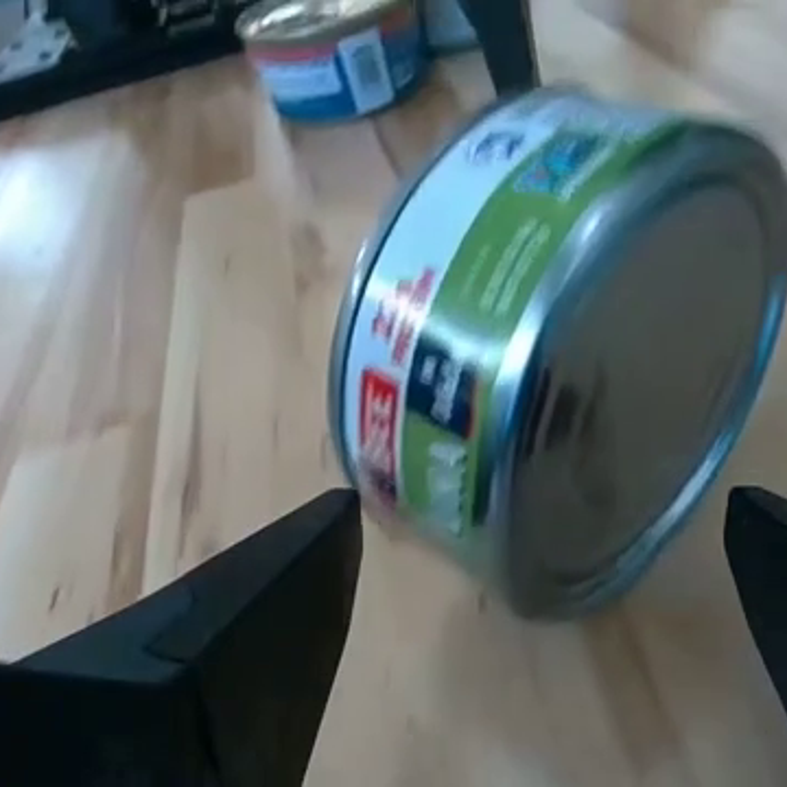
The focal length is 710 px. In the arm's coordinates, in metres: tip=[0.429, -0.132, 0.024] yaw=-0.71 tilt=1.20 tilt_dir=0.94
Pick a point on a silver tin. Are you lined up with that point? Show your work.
Silver tin: pixel (630, 359)
Spot straight below the gripper: (553, 524)
Offset right in the picture ≈ 0.014 m
Offset up in the picture ≈ 0.011 m
Picture right, in the arm's axes = (cos(yaw), sin(yaw)) = (cos(-0.71), sin(-0.71)) = (0.758, -0.652)
Picture up, in the arm's axes = (-sin(yaw), cos(yaw)) = (0.652, 0.758)
Move = offset right · picture right + offset up · picture up = 0.014 · (0.758, -0.652) + 0.011 · (0.652, 0.758) = (0.018, -0.001) m
Goal = tip + move = (0.429, -0.132) + (0.018, -0.001) = (0.447, -0.133) m
Length of the move = √(0.018² + (-0.001)²) = 0.018 m
Lined up (within 0.02 m)? 0.018 < 0.02, so yes
